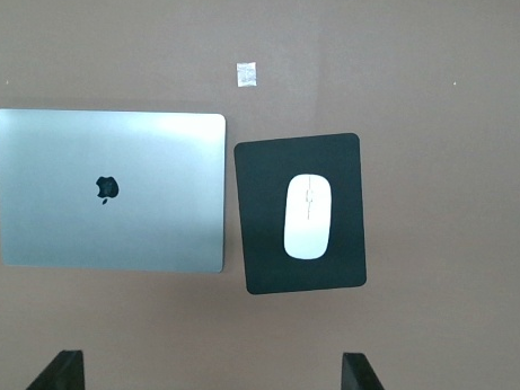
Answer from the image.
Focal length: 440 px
[request] Give the along-axis distance from the fingertip plane to the white mouse at (x=307, y=229). Use a full sentence.
[reply] The forward distance from the fingertips along the gripper's axis to the white mouse at (x=307, y=229) is 421 mm.
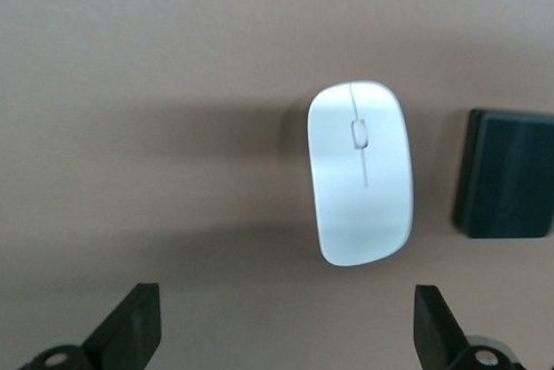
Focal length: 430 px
[request] Give the along-axis distance from the fingertip plane to the white mouse at (x=359, y=149). Use a full sentence.
[reply] The forward distance from the fingertips along the gripper's axis to the white mouse at (x=359, y=149) is 80 mm.
